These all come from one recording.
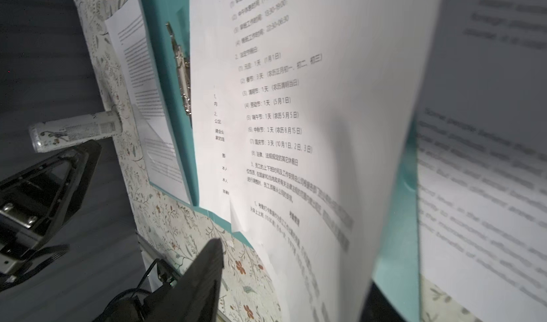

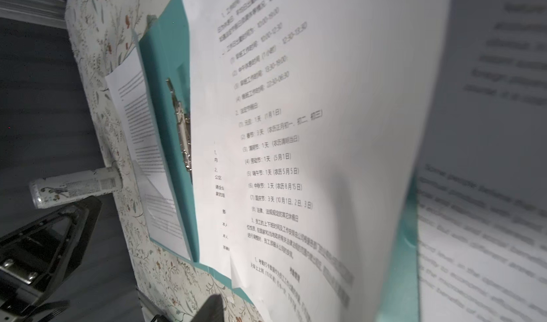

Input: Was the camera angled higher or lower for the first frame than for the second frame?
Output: Lower
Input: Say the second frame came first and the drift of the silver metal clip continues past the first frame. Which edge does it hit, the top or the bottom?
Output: The top
